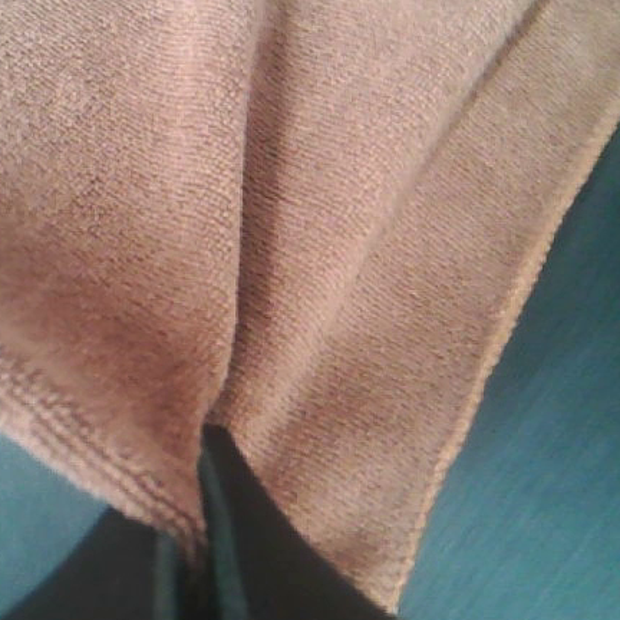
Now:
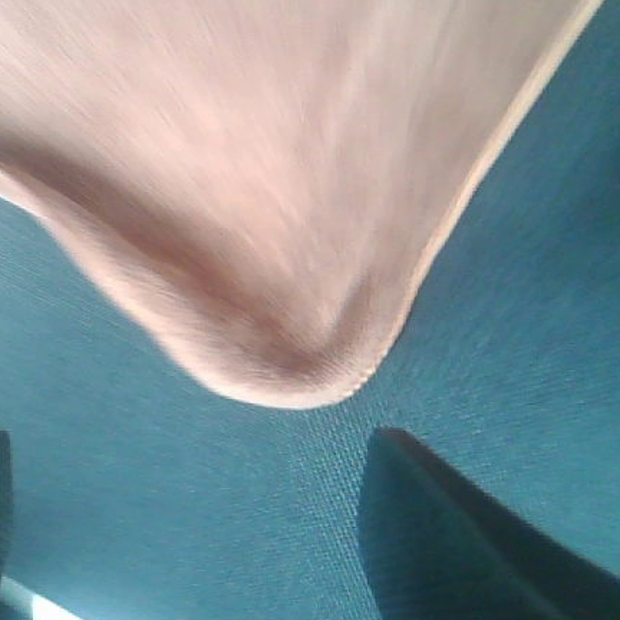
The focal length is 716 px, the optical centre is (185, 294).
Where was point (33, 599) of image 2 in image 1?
out of view
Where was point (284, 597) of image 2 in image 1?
out of view
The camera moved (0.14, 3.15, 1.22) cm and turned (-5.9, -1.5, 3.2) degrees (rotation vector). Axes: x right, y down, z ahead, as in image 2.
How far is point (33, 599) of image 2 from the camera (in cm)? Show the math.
In image 1: out of view, so can't triangulate
Depth by eye ≈ 31.6 cm
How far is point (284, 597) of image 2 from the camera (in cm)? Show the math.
In image 1: out of view, so can't triangulate
Depth by eye ≈ 27.5 cm
